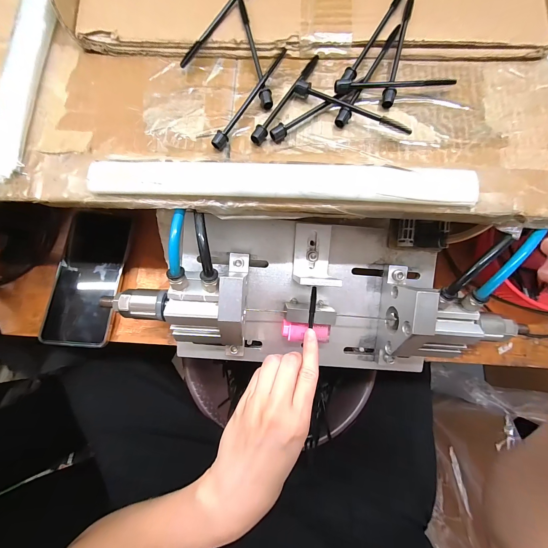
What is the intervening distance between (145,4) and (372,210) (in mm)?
272

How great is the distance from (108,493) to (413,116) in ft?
1.883

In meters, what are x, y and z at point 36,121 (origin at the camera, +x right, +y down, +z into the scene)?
(-0.203, -0.131, 0.222)

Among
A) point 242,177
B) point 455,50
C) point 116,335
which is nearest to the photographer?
point 242,177

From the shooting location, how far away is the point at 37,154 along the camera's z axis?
0.217 m

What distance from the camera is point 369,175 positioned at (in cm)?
19.5

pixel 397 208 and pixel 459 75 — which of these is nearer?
pixel 397 208

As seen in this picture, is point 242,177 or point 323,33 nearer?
point 242,177

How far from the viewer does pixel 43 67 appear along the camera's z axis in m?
0.229

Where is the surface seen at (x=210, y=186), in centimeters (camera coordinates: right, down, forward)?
(-4.9, -6.7, 19.9)

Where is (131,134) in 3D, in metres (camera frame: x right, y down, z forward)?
(-0.120, -0.118, 0.220)

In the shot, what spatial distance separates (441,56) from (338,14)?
9.8cm

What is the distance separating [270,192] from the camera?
0.646ft

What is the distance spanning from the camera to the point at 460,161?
20.8 cm

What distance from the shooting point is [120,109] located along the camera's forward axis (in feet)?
0.735

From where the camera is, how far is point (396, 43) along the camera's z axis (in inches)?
8.64

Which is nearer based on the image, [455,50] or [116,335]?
[455,50]

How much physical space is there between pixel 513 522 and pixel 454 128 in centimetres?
32.3

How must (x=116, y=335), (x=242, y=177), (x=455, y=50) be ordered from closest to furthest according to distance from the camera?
(x=242, y=177) → (x=455, y=50) → (x=116, y=335)

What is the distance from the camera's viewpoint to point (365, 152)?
21.2 centimetres

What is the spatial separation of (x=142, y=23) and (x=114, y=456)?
0.511 meters

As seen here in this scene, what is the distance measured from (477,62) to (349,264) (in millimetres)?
207

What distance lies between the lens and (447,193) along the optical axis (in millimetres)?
196
